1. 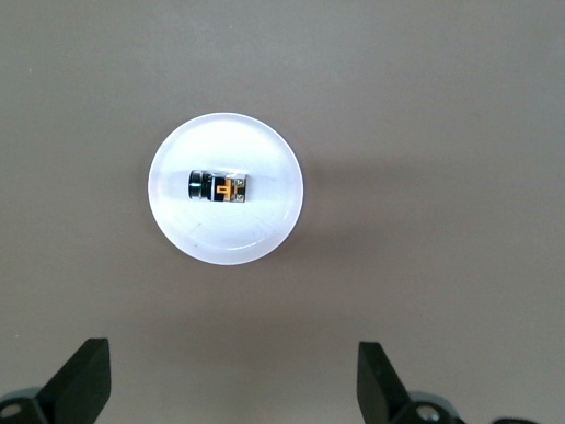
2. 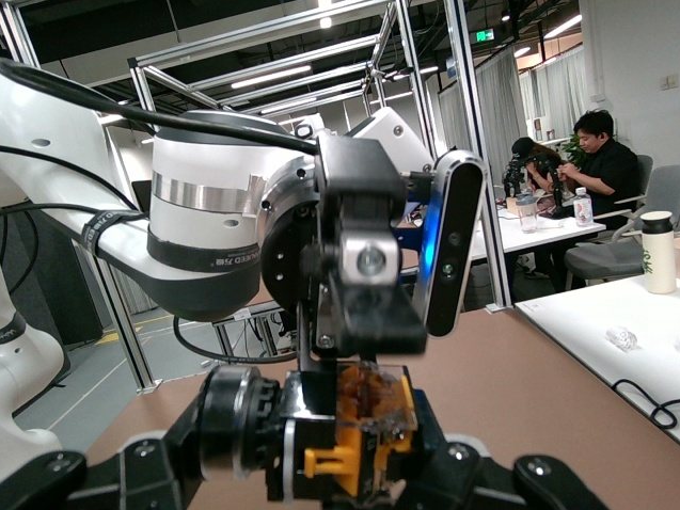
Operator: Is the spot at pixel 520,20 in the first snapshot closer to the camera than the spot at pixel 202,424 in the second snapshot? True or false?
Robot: False.
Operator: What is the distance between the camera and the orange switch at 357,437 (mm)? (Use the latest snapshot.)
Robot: 113 mm.
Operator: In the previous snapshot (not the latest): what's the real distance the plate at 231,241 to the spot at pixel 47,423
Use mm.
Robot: 430 mm.
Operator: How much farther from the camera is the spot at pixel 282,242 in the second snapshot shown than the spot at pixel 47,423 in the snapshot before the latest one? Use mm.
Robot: 86 mm.
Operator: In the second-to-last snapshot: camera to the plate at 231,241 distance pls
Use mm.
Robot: 537 mm.
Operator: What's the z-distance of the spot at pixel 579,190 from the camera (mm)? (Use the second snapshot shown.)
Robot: 2037 mm.
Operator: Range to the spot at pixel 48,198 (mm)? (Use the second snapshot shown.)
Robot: 348 mm.
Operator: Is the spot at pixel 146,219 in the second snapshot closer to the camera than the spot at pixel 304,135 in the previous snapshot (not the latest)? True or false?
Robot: True.
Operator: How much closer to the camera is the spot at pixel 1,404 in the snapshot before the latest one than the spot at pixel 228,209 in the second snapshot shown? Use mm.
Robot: 170 mm.
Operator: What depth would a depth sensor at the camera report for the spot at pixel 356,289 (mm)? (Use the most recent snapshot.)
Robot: 115 mm.
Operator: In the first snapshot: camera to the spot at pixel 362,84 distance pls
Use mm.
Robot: 496 mm.
